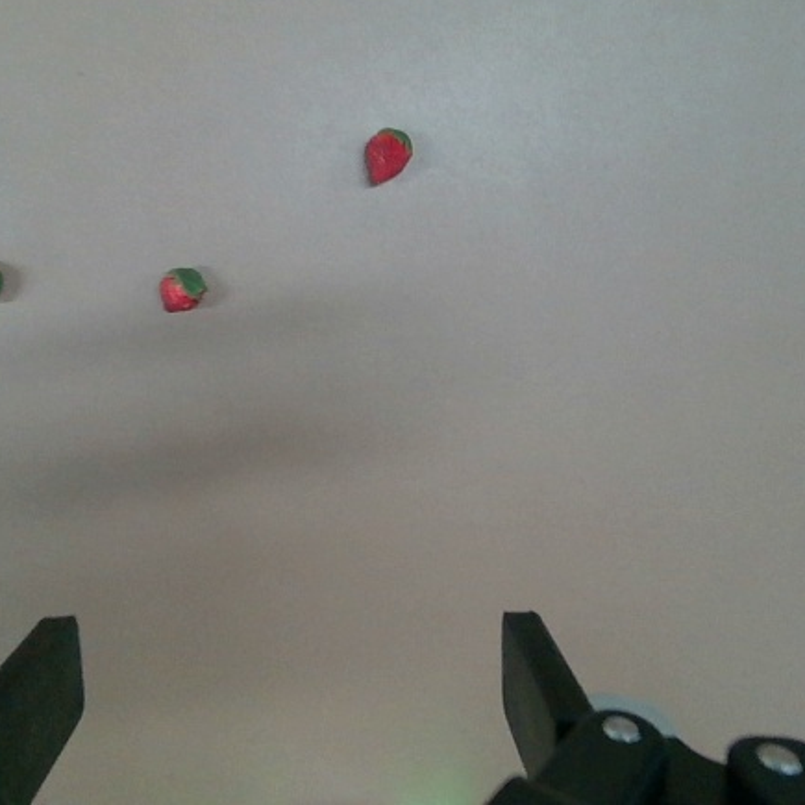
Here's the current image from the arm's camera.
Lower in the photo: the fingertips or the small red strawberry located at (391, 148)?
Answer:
The fingertips
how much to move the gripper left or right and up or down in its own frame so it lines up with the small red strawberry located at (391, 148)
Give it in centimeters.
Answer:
Right: 5.0 cm; up: 17.0 cm
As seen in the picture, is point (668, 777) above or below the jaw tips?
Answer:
Below
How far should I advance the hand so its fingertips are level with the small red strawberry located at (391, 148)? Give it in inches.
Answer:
14.1 in
